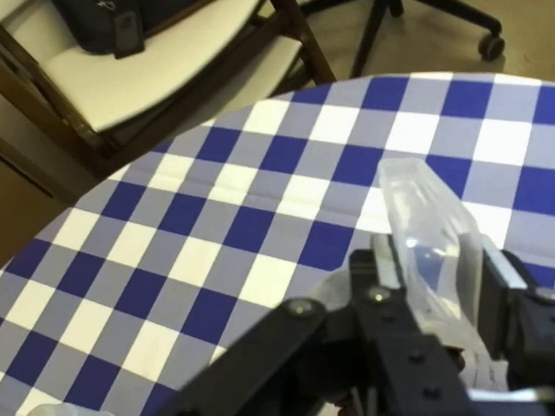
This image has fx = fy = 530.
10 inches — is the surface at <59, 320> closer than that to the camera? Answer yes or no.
No
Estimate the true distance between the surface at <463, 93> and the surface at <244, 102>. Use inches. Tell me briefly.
Just about 25.0 inches.
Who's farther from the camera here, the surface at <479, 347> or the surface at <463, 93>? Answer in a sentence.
The surface at <463, 93> is further away.
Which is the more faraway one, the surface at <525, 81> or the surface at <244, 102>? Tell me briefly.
Looks like the surface at <244, 102>.
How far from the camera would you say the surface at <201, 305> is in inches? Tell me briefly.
Close to 19.4 inches.
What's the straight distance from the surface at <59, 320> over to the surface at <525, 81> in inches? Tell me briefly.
20.0 inches or so.
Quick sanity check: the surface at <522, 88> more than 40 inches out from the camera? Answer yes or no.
No
